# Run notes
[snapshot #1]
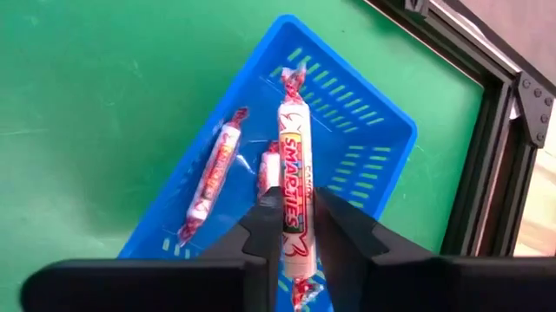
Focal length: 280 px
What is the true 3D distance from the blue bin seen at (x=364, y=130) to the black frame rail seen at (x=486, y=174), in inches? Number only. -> 7.1
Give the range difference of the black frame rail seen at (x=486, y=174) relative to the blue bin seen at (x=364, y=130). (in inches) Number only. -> 3.3
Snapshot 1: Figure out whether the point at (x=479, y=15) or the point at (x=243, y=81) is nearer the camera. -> point at (x=243, y=81)
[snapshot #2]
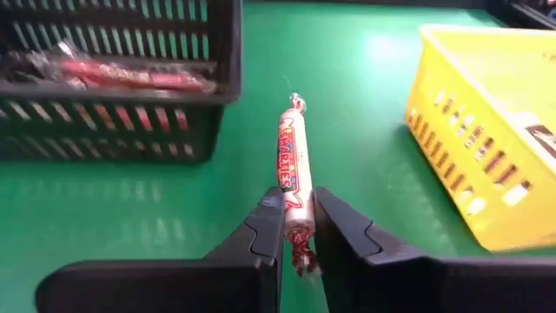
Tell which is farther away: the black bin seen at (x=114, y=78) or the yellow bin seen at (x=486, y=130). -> black bin
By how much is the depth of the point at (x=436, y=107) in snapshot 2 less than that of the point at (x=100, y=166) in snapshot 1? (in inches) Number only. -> 1.2
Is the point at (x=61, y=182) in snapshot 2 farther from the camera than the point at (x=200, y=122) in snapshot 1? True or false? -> false
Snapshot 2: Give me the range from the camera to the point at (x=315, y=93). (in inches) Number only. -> 7.7
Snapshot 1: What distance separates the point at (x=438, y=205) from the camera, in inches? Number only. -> 10.9
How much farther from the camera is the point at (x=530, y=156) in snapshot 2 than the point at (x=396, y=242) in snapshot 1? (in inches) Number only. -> 1.2
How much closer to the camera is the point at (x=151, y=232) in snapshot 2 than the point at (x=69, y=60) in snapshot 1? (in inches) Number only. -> 2.0
